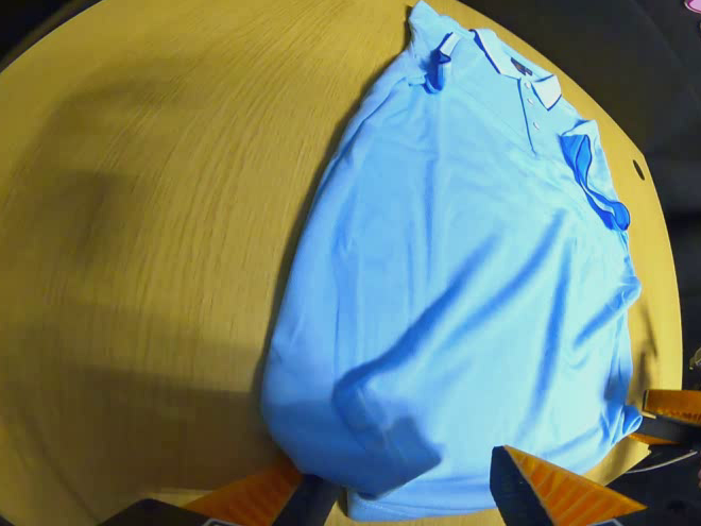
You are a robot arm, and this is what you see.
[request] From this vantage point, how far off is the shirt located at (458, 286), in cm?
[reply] 18.3
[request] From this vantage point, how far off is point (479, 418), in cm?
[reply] 16.2
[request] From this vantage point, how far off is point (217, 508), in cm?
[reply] 7.4
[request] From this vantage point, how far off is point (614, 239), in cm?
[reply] 31.6
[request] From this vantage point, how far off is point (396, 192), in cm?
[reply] 18.5
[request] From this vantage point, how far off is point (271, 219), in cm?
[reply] 15.5
